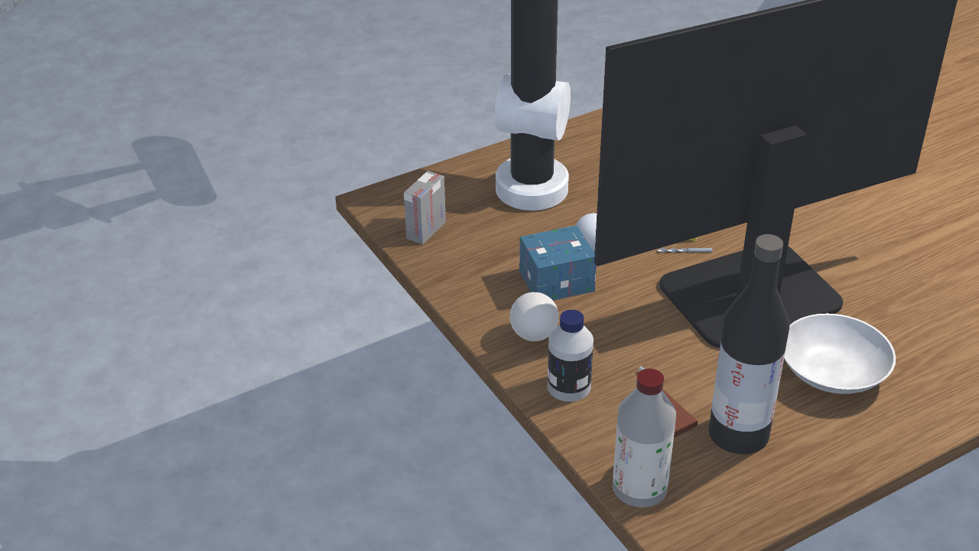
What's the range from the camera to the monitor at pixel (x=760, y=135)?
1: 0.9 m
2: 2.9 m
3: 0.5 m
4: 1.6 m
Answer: 4
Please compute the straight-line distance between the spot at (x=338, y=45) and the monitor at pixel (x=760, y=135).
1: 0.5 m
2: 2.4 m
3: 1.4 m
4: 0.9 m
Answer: 2
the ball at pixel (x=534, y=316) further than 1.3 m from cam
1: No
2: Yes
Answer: 2
